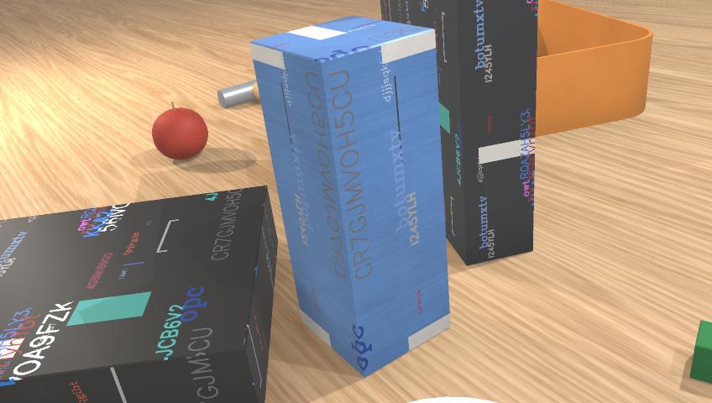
- Is the spot at pixel <12, 348> further away from the camera than the spot at pixel <152, 245>? (yes/no)
- no
- Is the box at <359, 181> further away from the camera than the spot at pixel <491, 313>? (yes/no)
- no
- Is the spot at pixel <50, 260> further away from the camera than the spot at pixel <543, 78>? (yes/no)
- no
